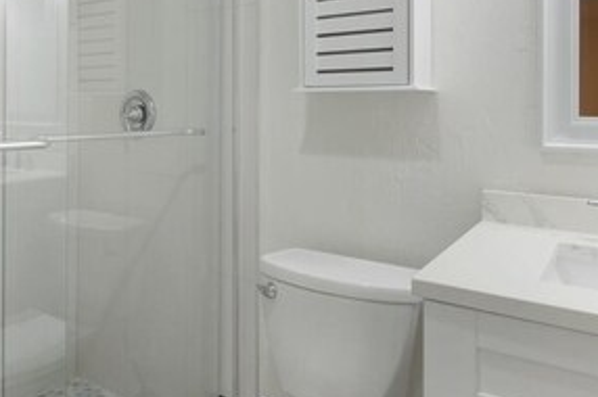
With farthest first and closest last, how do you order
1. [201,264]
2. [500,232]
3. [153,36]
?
[201,264]
[153,36]
[500,232]

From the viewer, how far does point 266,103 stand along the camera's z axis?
1.78 meters

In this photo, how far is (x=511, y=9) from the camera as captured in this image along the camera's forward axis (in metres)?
1.41

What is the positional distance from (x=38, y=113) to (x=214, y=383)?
3.81ft

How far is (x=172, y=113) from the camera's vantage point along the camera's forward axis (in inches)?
68.7

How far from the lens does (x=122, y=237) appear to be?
1.73m

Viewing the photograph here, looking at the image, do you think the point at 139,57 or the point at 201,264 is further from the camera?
the point at 201,264

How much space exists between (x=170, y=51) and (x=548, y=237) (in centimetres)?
120

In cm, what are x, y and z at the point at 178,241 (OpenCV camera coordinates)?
(-43, 14, 186)

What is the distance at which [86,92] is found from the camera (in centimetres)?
151

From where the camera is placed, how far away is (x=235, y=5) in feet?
5.86

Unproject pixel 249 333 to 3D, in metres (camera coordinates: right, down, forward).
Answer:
(-0.19, 0.46, 1.96)

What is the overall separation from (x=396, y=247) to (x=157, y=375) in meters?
0.91

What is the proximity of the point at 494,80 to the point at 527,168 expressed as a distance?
0.79 ft

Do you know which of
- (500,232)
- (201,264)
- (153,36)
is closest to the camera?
(500,232)

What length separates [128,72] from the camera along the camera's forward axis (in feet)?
5.23

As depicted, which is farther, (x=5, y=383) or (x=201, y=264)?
(x=201, y=264)

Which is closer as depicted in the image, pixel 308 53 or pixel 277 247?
pixel 308 53

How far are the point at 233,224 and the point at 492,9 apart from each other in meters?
1.07

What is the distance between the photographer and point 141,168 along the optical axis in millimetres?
1715

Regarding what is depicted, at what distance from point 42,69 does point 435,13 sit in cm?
113

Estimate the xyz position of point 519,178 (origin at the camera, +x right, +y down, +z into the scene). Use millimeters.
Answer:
(547, -66, 1464)

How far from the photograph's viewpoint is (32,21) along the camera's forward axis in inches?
52.9
